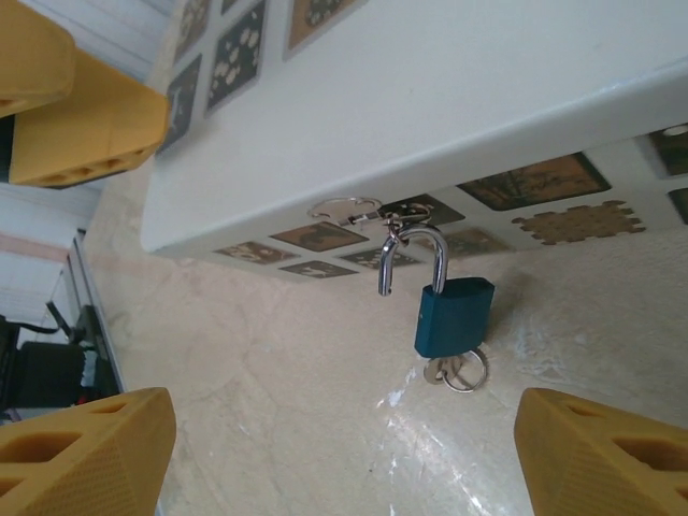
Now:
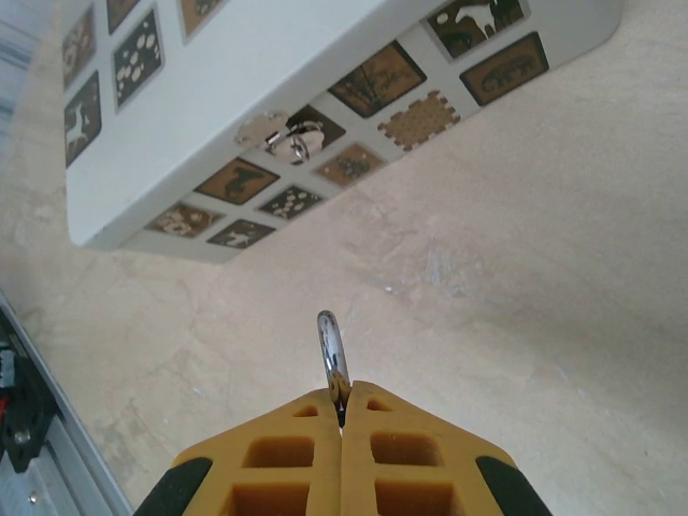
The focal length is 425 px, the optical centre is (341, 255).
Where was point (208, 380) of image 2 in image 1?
[254, 418]
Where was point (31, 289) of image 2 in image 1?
[118, 295]
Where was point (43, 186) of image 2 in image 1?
[139, 198]
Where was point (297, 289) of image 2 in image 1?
[353, 334]
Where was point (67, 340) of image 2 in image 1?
[139, 349]
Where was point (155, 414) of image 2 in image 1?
[202, 443]
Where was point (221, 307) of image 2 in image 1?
[275, 341]
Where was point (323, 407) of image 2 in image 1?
on the gripper
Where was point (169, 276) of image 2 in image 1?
[230, 300]
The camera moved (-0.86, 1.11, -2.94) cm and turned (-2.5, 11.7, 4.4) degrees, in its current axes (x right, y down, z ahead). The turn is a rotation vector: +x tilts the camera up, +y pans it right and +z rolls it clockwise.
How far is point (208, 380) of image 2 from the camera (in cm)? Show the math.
Match in image 1: (254, 418)
Lens distortion: small
Corrected for the turn = (254, 418) rotated by (2.5, -11.7, -4.4) degrees = (174, 416)
Shift in y = 416 - 380 = 36 px
Pixels from centre = 416 - 255 = 161 px
Depth = (focal length * move down - pixels from centre * move ahead) / shift = (425 * 1.11 - 161 * (-2.94)) / 36 = (471.75 - (-473.34)) / 36 = 945.09 / 36 = 26.3 cm
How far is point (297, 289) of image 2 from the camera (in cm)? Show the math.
Match in image 1: (353, 334)
Lens distortion: small
Corrected for the turn = (353, 334) rotated by (2.5, -11.7, -4.4) degrees = (271, 318)
Shift in y = 318 - 289 = 29 px
Pixels from centre = 318 - 255 = 63 px
Depth = (focal length * move down - pixels from centre * move ahead) / shift = (425 * 1.11 - 63 * (-2.94)) / 29 = (471.75 - (-185.22)) / 29 = 656.97 / 29 = 22.7 cm
